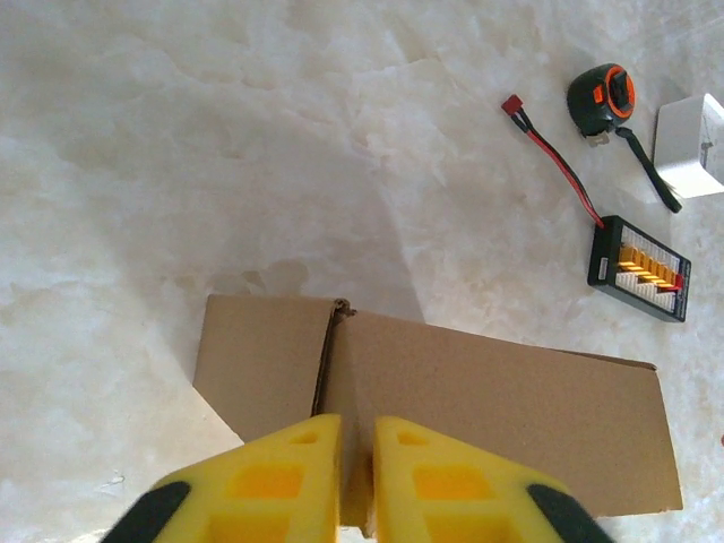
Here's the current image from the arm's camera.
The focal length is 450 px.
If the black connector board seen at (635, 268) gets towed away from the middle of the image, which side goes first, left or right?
Right

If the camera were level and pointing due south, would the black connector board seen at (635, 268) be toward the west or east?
West

